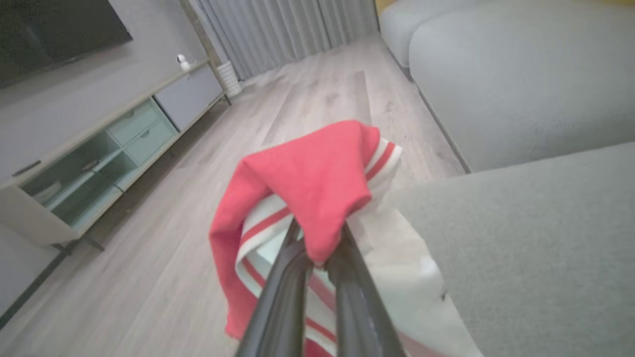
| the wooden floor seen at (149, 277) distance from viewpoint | 1004 mm. |
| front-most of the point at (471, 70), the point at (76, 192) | The point at (471, 70). |
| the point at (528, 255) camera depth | 236 mm. |
